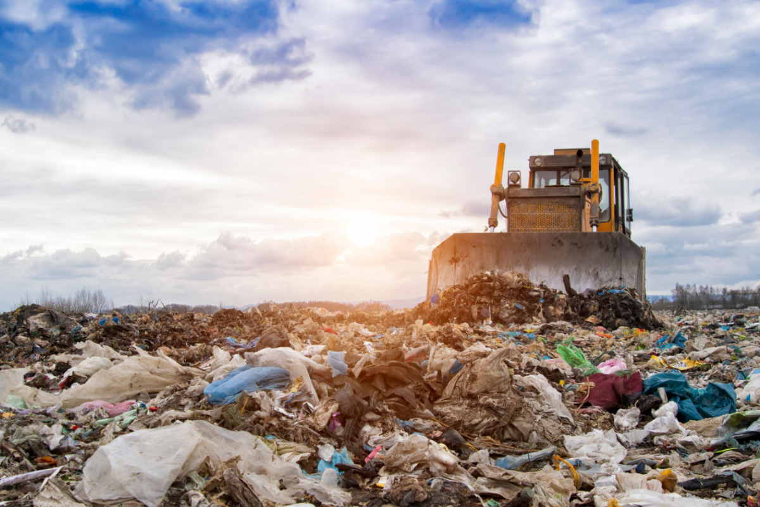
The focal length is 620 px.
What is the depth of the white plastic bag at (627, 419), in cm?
484.4
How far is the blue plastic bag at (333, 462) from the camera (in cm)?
373.0
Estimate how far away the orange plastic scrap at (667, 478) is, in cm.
344.9
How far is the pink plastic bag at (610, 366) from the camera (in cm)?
626.6
